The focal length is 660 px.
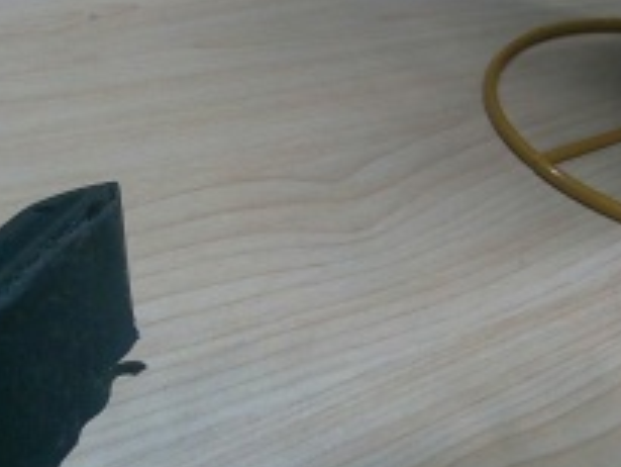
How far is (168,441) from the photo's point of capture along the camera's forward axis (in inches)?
6.17

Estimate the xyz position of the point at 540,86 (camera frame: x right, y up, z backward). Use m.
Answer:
(0.098, 0.062, -0.270)

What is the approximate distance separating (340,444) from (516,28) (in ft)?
0.767

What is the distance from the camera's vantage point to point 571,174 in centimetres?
22.6

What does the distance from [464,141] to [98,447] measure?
0.159 meters

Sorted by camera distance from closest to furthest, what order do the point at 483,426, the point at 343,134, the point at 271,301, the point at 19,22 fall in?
the point at 483,426 → the point at 271,301 → the point at 343,134 → the point at 19,22

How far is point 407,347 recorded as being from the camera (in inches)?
6.87

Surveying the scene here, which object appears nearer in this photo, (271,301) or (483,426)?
(483,426)

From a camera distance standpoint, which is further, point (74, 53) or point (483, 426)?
point (74, 53)

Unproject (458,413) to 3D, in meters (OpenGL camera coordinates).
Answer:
(0.036, -0.044, -0.160)

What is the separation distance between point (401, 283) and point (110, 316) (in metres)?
0.113

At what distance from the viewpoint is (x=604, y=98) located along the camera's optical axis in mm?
263

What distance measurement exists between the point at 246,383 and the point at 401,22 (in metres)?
0.210

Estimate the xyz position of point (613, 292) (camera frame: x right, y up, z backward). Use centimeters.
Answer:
(8.8, -1.7, -18.7)

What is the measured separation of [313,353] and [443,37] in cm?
18.9

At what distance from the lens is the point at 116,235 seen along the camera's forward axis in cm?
9.3

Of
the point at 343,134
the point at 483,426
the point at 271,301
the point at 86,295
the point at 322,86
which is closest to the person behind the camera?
the point at 86,295

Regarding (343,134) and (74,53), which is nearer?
(343,134)

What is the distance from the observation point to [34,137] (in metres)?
0.244

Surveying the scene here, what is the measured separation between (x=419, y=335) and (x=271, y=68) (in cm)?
15.0

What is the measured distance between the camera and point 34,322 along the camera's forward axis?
0.074 m

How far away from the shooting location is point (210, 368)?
0.561 ft

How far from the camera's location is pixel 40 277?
7.5cm
